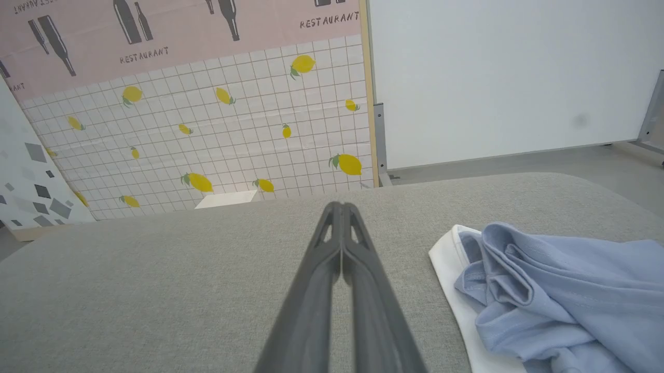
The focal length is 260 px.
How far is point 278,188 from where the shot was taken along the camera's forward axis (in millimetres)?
965

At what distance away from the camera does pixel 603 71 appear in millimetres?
873

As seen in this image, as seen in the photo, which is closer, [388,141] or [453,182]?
[453,182]

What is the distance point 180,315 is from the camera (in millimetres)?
248

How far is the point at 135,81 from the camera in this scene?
79.9 centimetres

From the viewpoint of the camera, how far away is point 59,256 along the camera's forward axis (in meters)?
0.39

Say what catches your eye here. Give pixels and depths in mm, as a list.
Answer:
- garment [570,289]: 170 mm

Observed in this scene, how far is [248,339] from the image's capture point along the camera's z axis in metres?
0.22

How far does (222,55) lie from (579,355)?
3.039ft

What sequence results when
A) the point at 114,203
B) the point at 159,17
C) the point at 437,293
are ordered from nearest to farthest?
the point at 437,293 → the point at 159,17 → the point at 114,203

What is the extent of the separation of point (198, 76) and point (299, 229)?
699 mm

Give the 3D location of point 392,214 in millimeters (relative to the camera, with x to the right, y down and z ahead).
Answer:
(86, 40, 352)

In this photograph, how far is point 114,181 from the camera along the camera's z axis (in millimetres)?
985

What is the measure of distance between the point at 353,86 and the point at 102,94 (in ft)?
2.73

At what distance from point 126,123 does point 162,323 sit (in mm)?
904

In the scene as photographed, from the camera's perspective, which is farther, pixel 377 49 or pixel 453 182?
pixel 377 49

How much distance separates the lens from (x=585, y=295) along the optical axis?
0.16 m

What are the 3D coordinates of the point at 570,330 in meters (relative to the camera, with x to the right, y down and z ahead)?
(0.165, 0.100, 0.167)
